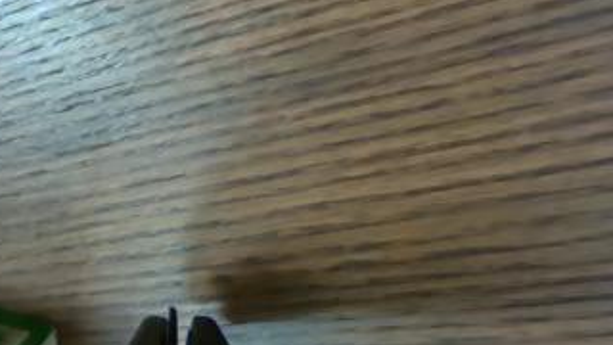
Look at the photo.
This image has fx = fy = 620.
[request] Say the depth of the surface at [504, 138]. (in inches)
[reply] 3.4 in
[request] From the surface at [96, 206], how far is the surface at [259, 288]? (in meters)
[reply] 0.030 m
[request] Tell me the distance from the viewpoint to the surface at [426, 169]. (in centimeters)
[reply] 9.0 cm
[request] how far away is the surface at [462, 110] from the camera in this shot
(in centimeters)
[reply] 8.6 cm
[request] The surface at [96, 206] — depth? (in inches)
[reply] 4.0 in
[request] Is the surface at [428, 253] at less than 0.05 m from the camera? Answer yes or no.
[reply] no
